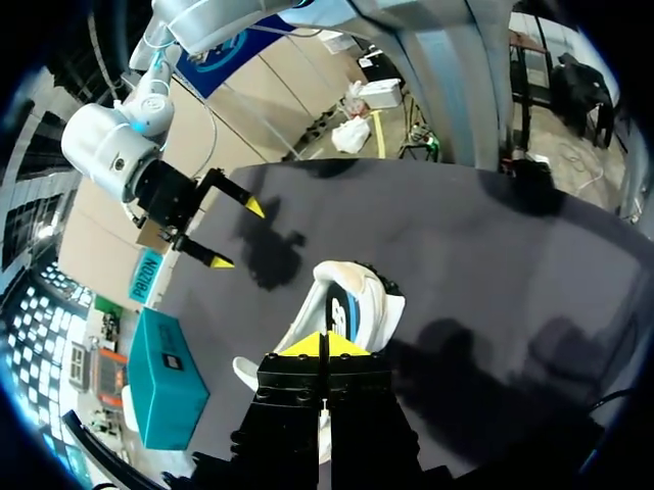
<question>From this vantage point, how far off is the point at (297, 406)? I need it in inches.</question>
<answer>around 2.4 in</answer>
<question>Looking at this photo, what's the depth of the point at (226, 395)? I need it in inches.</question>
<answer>around 13.5 in</answer>
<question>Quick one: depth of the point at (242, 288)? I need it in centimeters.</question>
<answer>around 46.1 cm</answer>
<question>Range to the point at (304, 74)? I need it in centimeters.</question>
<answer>around 187.4 cm</answer>
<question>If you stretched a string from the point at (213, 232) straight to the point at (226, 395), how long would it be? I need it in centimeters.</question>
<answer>around 55.8 cm</answer>
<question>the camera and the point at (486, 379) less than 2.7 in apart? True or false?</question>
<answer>false</answer>
